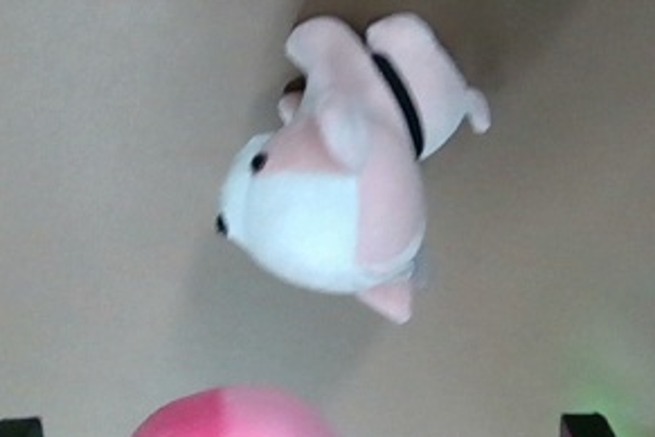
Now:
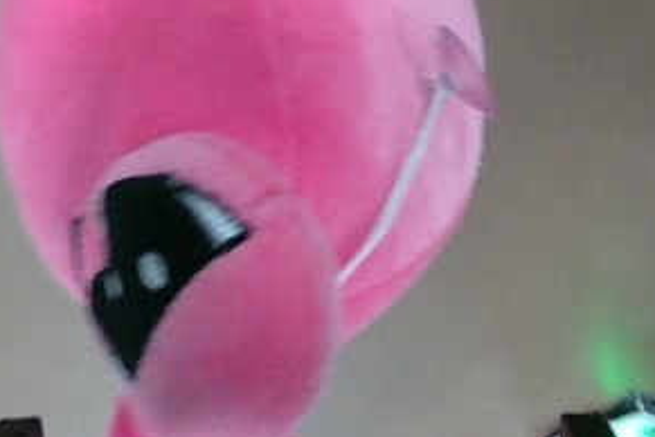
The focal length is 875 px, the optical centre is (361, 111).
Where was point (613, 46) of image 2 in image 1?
[606, 181]
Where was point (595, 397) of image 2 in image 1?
out of view
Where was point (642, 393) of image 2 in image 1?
out of view
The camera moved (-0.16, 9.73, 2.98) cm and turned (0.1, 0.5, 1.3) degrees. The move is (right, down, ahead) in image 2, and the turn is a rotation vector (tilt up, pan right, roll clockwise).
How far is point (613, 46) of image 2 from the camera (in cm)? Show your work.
Match in image 1: (606, 181)
Lens distortion: small
Without the rotation = (606, 181) rotated by (-0.1, -0.5, -1.3) degrees = (599, 177)
Shift in y = 177 − 46 = 131 px
Pixels from centre = 177 − 111 = 66 px
Depth = (focal length × move down − pixels from centre × move ahead) / shift = (875 × 9.73 − 66 × 2.98) / 131 = (8513.75 − 196.68) / 131 = 8317.07 / 131 = 63.5 cm
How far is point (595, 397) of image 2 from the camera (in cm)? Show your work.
Match in image 1: out of view, so can't triangulate
Depth by eye ≈ 94.2 cm
